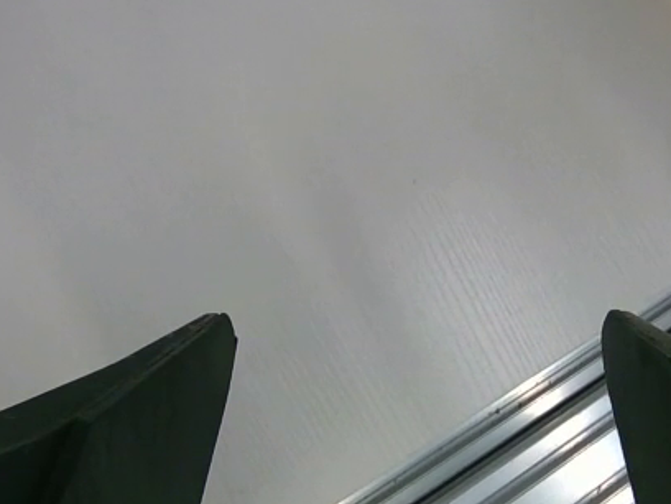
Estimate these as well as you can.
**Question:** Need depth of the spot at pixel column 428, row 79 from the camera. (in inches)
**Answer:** 14.4 inches

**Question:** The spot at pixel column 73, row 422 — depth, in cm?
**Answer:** 9.0 centimetres

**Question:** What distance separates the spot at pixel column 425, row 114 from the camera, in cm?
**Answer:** 36.3 centimetres

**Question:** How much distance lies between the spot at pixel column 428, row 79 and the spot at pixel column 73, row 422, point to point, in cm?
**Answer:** 31.4 centimetres

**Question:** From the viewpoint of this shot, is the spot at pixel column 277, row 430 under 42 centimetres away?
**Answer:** yes

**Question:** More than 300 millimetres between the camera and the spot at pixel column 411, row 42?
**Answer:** yes

